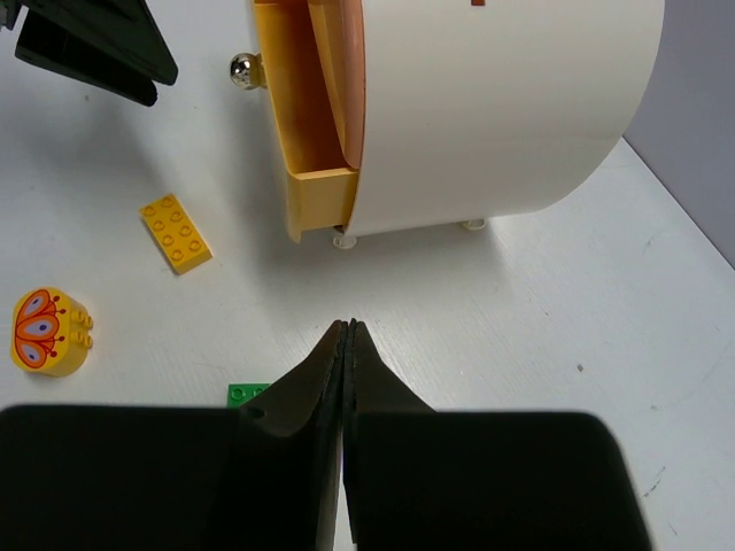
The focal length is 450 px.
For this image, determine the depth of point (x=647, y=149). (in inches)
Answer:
about 19.5 inches
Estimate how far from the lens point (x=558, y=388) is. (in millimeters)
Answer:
about 393 millimeters
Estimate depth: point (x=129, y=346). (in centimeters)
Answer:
about 35.8 centimeters
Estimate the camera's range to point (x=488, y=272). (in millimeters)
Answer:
about 423 millimeters
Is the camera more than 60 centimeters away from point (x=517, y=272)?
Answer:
no
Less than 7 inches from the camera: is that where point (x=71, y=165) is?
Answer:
no
